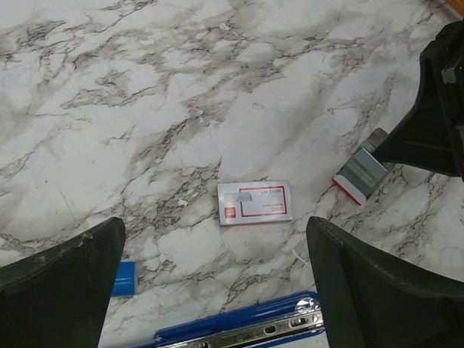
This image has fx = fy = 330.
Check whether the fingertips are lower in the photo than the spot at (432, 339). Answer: no
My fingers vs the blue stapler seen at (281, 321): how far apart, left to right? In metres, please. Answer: right by 0.046 metres
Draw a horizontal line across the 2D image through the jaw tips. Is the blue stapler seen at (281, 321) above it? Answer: no
